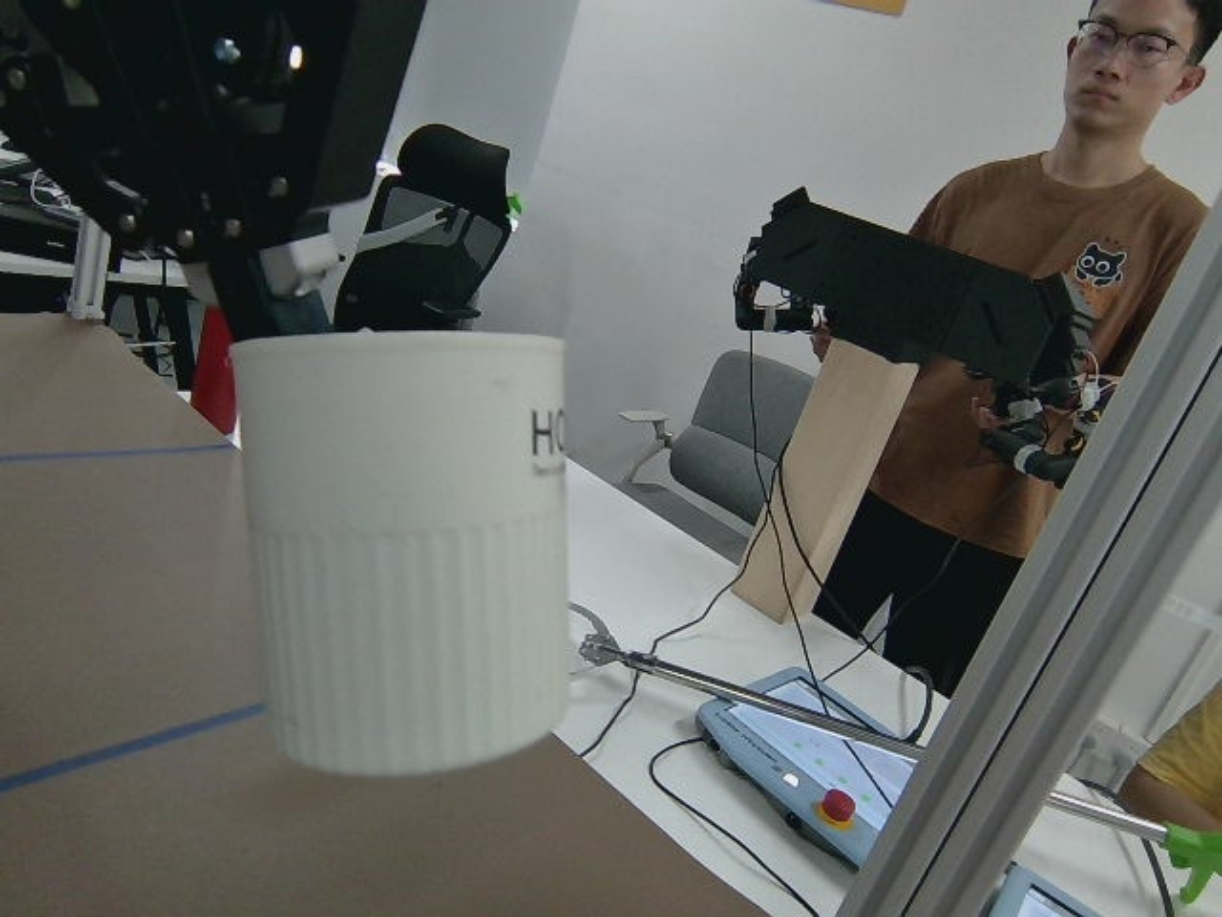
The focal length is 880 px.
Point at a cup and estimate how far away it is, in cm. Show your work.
Location: (405, 449)
Endpoints: (397, 332), (406, 773)
Size in pixels = sqrt((406 - 397)**2 + (773 - 332)**2) = 441 px
True size ~ 10.9 cm
Distance = focal length * true size / size in pixels = 880 * 10.9 / 441 = 21.8 cm
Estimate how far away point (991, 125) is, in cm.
225.2
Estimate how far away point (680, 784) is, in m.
0.855
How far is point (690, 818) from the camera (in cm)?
81.3
